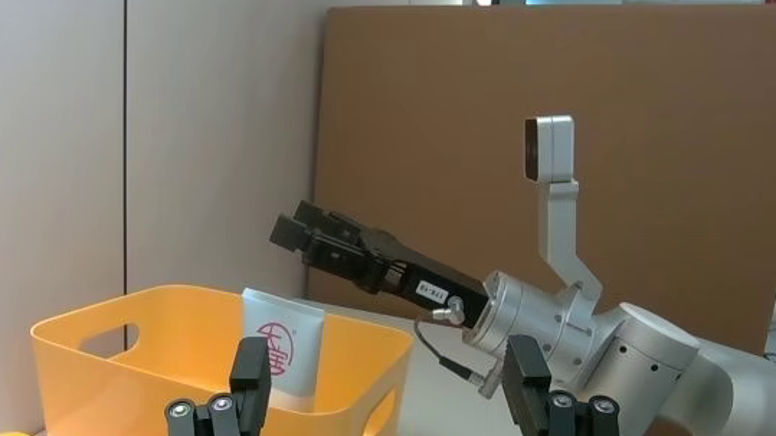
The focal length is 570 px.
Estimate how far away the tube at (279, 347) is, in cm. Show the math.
Actual size ~ 6.8 cm
Endpoints: (274, 391), (285, 298)
Size in pixels = sqrt((285 - 274)**2 + (391 - 298)**2) = 94 px
Distance from the camera = focal length * actual size / size in pixels = 570 * 6.8 / 94 = 41.2 cm
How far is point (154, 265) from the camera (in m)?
0.657
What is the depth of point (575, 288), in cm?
38.0
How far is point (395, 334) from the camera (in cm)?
54.7
